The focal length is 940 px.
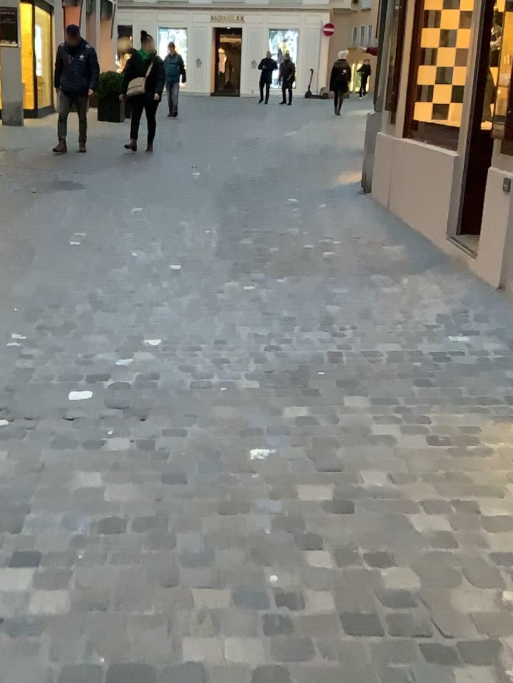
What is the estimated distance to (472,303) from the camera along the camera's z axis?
16.4 feet

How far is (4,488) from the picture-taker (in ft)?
9.41

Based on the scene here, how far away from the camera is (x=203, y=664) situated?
204 cm

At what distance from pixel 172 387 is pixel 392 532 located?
140 cm

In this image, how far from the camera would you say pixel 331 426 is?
3390 mm

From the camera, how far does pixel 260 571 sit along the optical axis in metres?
2.42

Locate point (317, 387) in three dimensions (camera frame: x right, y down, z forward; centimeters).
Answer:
(25, 18, 378)

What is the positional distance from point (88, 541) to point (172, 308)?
241 cm

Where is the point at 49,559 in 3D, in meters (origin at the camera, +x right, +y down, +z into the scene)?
(-0.55, 0.58, 2.46)

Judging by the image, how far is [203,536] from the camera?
2601mm

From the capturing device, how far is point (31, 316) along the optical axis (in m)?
4.67

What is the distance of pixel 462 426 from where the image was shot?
339 centimetres

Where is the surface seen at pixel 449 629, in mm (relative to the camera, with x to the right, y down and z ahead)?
(448, 668, 2185)

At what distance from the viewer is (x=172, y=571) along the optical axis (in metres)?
2.42
